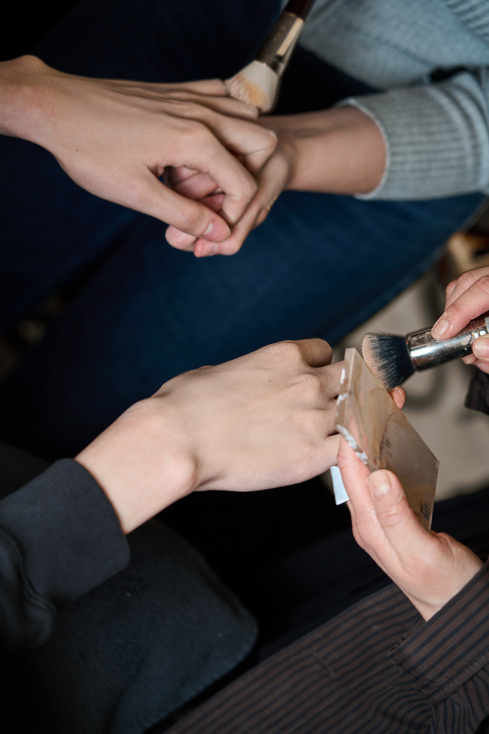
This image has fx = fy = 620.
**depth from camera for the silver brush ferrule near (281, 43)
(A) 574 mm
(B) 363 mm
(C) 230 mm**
(B)

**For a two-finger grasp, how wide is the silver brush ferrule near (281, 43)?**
16 mm

